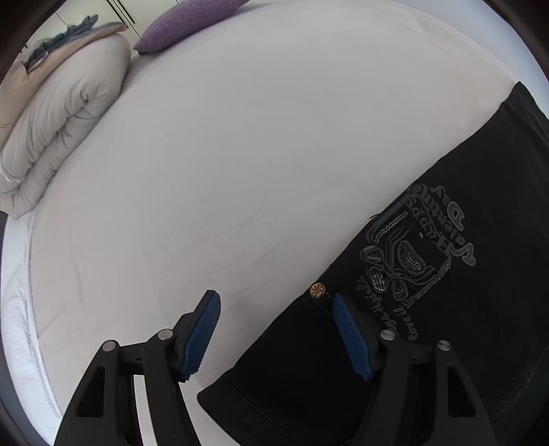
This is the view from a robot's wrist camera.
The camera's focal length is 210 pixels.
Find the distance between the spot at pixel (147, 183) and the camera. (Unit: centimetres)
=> Estimated at 19.6 centimetres.
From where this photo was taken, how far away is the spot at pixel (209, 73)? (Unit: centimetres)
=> It's 23.7 centimetres away.
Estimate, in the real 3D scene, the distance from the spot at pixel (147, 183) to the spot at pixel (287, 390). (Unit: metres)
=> ~0.229 metres
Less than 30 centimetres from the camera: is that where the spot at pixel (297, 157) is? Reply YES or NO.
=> YES
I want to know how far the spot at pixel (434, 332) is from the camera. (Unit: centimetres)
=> Depth: 9.5 centimetres.
